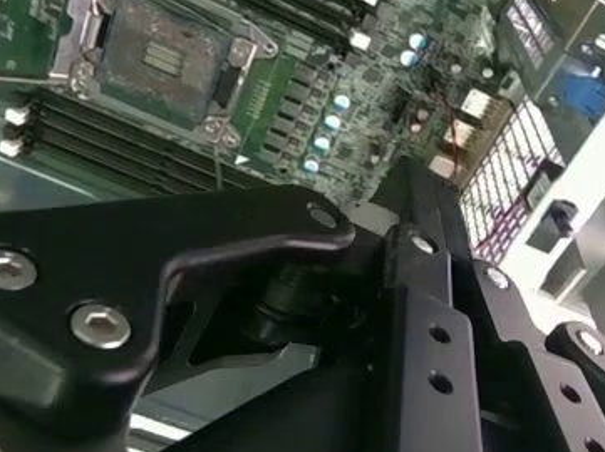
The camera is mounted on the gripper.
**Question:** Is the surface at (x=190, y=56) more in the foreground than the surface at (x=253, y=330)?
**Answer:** no

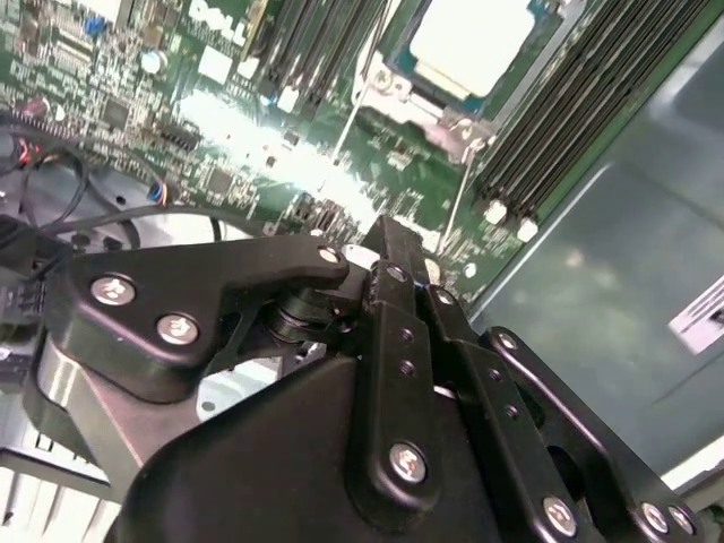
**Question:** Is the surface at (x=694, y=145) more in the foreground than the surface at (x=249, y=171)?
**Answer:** yes

